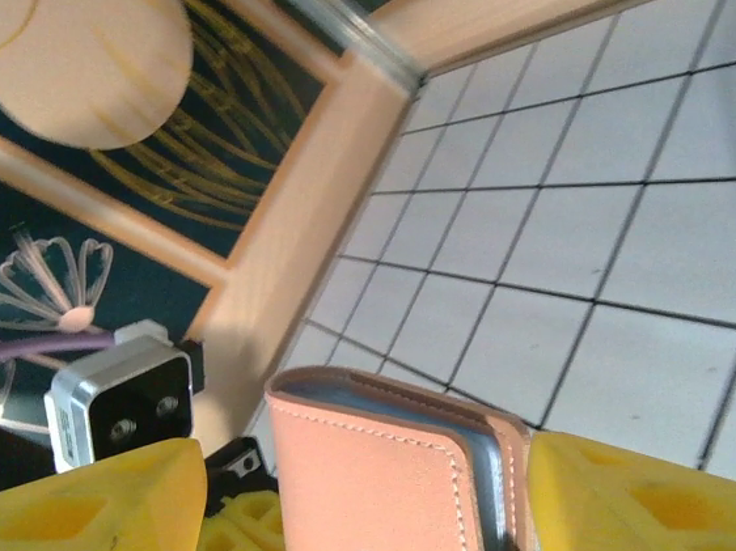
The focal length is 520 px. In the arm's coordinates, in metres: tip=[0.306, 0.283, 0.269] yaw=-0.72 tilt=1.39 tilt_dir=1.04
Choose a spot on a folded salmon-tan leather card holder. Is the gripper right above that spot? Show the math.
Folded salmon-tan leather card holder: pixel (379, 501)
Going straight down, the gripper lands at: (451, 502)
Gap right in the picture ~ -0.021 m
Gap up in the picture ~ 0.007 m
Picture right, in the arm's axes = (cos(yaw), sin(yaw)) = (cos(-0.72), sin(-0.72)) = (0.752, -0.659)
Picture up, in the arm's axes = (-sin(yaw), cos(yaw)) = (0.659, 0.752)
Move = gap right * picture right + gap up * picture up = -0.021 * (0.752, -0.659) + 0.007 * (0.659, 0.752) = (-0.011, 0.019) m
New position = tip + move = (0.306, 0.283) + (-0.011, 0.019) = (0.295, 0.302) m
Length of the move = sqrt((-0.011)**2 + 0.019**2) = 0.022 m
Lined up (within 0.02 m)? 0.022 >= 0.02, so no
